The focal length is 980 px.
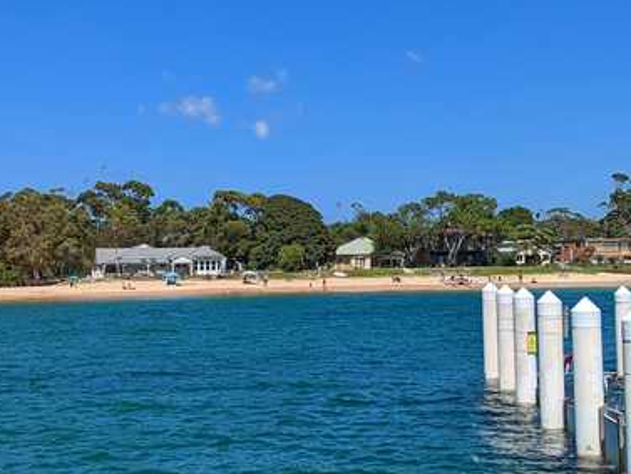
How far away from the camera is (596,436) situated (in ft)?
55.8

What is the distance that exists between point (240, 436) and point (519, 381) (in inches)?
272

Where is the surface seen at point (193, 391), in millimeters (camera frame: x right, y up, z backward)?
(-3663, -4635, -29407)

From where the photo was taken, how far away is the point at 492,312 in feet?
87.3

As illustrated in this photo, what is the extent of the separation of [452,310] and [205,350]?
3260cm

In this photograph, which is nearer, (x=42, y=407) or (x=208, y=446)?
(x=208, y=446)

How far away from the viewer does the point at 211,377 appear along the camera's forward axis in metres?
32.9

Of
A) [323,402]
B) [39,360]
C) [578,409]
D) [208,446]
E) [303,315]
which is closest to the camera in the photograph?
[578,409]

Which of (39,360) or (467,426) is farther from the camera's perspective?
(39,360)

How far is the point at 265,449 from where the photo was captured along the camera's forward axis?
65.0ft

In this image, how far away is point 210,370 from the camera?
3488cm

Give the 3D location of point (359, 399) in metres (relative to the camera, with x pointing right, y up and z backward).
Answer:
(1.19, -4.43, -26.59)

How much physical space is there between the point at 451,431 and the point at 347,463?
360 cm

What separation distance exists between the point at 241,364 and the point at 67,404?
418 inches

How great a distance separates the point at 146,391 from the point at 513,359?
37.0ft

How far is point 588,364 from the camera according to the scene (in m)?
16.3

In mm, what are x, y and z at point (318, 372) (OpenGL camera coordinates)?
(119, -4660, -33515)

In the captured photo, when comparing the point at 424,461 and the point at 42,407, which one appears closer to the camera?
the point at 424,461

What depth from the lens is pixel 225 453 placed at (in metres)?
19.6

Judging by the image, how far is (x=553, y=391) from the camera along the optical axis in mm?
19460

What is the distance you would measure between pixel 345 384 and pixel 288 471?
1253cm

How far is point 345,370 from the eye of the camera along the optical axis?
33.8 meters

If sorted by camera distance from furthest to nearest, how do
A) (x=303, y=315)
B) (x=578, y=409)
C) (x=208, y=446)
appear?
(x=303, y=315)
(x=208, y=446)
(x=578, y=409)
